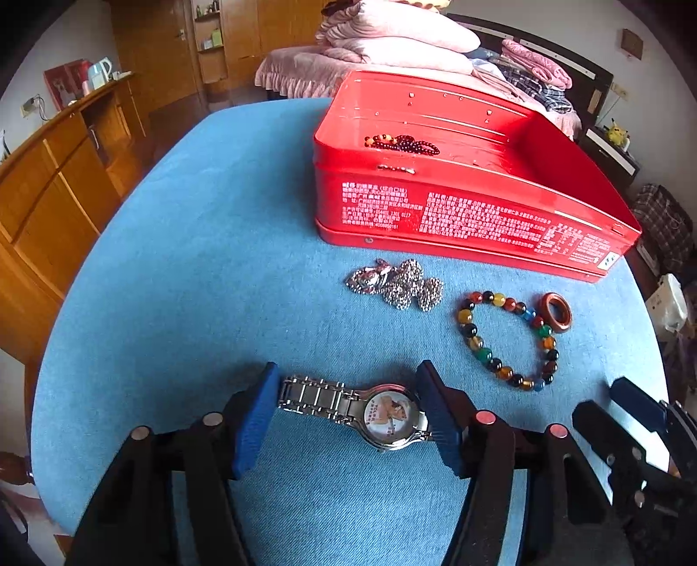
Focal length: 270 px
Query: Which has more distance from the camera: the surface at [512, 391] or the surface at [132, 291]?
Result: It would be the surface at [132, 291].
Query: Which has more distance from the camera: the surface at [176, 123] or the surface at [167, 418]?
Result: It would be the surface at [176, 123].
Query: Which has more distance from the camera: the surface at [484, 433] or the surface at [444, 217]?
Result: It would be the surface at [444, 217].
Query: Find the distance between the surface at [279, 289] and the camera.
Result: Its depth is about 5.8 in.
